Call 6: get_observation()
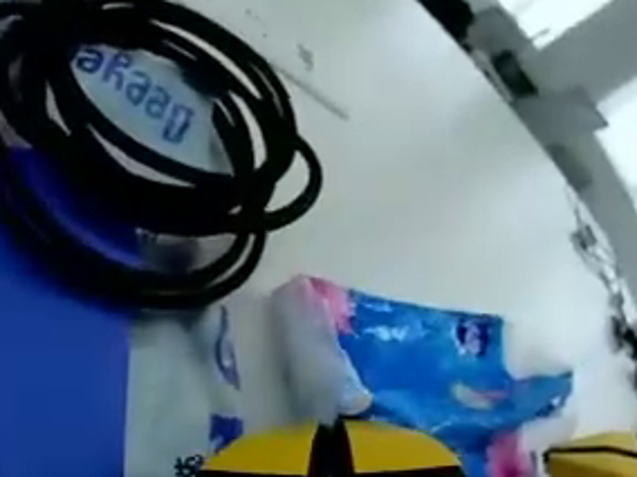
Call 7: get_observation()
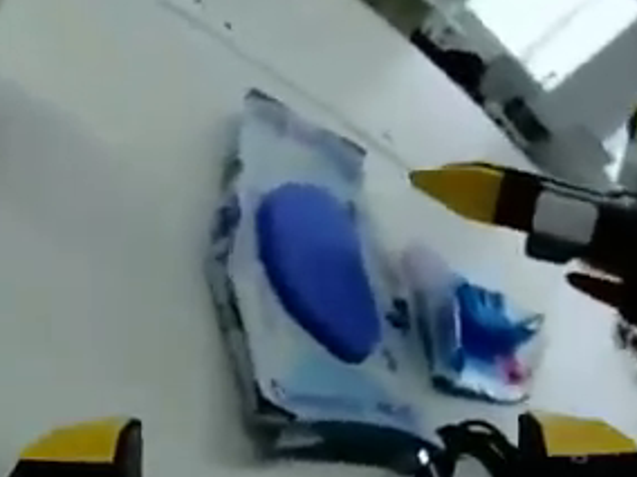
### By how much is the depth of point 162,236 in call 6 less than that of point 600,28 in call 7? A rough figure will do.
2526 mm.

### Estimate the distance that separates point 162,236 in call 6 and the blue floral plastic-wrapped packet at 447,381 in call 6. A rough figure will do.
Roughly 121 mm.

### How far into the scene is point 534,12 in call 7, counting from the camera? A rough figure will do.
Roughly 3187 mm.

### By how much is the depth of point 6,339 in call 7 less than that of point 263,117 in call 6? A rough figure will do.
38 mm.

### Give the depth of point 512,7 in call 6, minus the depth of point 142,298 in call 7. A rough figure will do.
2747 mm.

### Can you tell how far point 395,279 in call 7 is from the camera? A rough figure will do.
Roughly 299 mm.

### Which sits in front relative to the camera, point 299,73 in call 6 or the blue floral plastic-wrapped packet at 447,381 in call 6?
The blue floral plastic-wrapped packet at 447,381 in call 6.

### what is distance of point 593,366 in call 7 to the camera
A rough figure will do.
Roughly 555 mm.

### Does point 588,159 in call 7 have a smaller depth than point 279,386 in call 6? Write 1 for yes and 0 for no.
0

